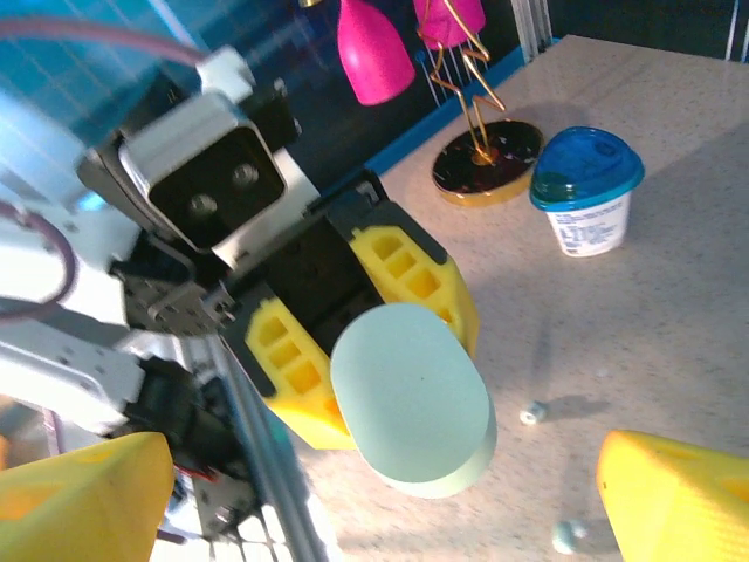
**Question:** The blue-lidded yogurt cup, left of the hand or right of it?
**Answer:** right

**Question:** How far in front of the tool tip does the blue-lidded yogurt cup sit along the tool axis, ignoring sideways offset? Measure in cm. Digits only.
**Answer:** 35.5

